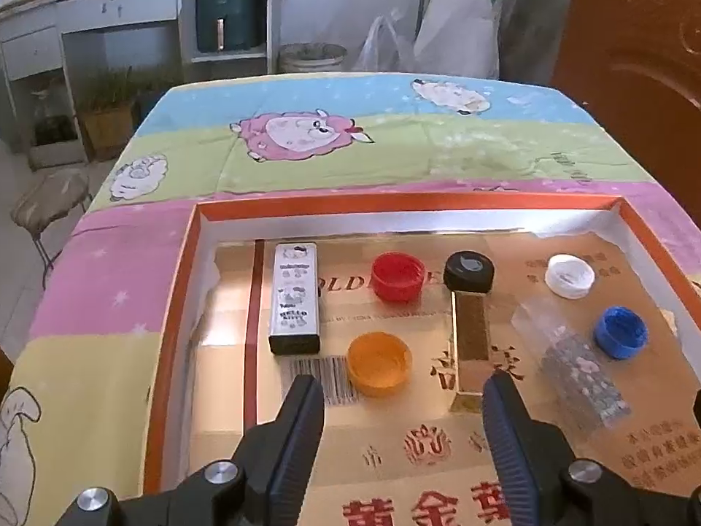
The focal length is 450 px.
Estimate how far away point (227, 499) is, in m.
0.071
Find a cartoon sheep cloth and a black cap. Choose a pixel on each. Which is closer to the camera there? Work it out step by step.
Cartoon sheep cloth: pixel (274, 136), depth ≈ 39.1 cm
Black cap: pixel (469, 271), depth ≈ 25.7 cm
Depths: 25.7 < 39.1
Closer to the camera: black cap
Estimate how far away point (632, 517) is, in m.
0.063
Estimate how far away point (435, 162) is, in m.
0.374
